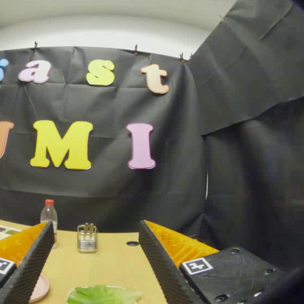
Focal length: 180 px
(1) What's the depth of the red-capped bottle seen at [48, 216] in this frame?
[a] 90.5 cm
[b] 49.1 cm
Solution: [b]
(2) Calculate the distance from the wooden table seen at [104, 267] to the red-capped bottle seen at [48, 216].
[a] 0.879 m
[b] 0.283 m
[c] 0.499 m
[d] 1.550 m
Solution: [b]
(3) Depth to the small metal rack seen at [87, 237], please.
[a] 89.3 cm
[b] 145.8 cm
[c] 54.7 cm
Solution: [c]
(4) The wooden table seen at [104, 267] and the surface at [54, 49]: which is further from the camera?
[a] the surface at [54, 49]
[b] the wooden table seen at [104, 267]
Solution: [a]
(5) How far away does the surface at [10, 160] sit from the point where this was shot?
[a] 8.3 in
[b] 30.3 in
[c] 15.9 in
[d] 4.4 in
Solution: [b]
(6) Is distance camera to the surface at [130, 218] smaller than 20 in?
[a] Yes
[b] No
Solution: [b]
